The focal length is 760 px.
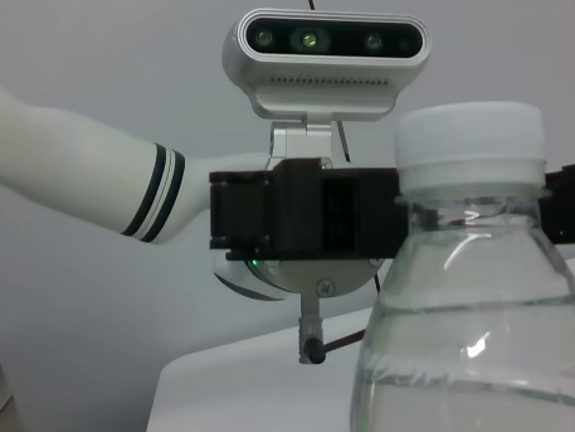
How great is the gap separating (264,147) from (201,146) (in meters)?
0.062

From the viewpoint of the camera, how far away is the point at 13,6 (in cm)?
70.4

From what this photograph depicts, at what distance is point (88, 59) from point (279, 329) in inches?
13.08

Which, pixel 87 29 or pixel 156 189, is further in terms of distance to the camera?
pixel 87 29

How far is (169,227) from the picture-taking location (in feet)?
1.398

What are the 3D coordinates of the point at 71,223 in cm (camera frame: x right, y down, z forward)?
(-21.2, 0.7, 75.0)

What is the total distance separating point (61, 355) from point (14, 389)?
0.208ft

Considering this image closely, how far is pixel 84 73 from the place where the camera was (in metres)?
0.724

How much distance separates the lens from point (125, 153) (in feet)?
1.358

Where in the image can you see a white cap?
(467, 149)

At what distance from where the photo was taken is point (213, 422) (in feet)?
2.132

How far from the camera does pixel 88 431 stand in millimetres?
816

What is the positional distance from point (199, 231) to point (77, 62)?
20.0 centimetres

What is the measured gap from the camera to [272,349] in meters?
0.755

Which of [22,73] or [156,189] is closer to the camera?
[156,189]

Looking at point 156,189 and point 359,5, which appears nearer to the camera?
point 156,189

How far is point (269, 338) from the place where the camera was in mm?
782

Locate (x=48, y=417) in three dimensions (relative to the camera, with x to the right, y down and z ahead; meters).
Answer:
(-0.250, 0.211, 0.810)
